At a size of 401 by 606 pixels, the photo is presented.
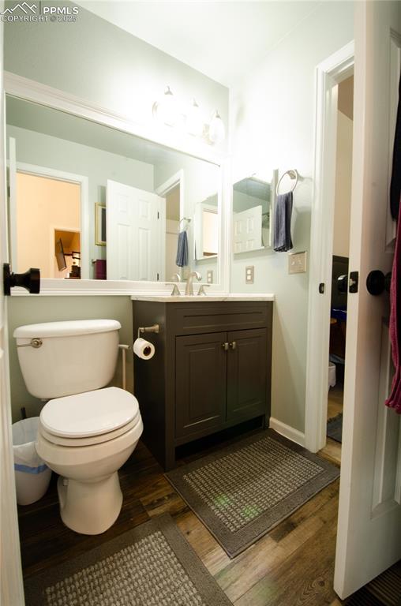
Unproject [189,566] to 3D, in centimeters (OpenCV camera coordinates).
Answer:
(-4, 90, 84)

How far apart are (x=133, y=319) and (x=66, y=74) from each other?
1.43m

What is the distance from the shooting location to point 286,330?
1.62 m

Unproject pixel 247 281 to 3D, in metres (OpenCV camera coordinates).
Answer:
(0.36, -0.17, 1.89)

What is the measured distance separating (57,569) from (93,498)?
0.65ft

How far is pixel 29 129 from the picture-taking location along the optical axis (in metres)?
1.32

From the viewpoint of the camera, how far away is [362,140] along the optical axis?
0.64 meters

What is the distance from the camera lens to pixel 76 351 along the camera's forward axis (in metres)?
1.21

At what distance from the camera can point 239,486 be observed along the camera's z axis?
3.86 feet

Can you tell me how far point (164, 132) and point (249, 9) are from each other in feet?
2.58

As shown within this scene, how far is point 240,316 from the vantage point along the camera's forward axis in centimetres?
151

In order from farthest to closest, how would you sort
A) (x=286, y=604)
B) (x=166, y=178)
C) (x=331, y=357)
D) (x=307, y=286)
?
1. (x=331, y=357)
2. (x=166, y=178)
3. (x=307, y=286)
4. (x=286, y=604)

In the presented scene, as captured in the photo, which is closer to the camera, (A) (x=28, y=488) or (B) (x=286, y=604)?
(B) (x=286, y=604)

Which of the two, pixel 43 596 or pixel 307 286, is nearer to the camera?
pixel 43 596

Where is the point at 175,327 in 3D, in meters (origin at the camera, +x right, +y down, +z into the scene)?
(-0.13, 0.13, 1.25)

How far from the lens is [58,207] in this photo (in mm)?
1399

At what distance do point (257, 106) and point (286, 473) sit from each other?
2331mm

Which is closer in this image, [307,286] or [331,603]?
[331,603]

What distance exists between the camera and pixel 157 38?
5.16 feet

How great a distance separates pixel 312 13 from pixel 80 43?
1.32 m

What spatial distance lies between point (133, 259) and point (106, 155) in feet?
2.12

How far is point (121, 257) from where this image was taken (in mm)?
1602

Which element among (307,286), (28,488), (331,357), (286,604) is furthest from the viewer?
(331,357)
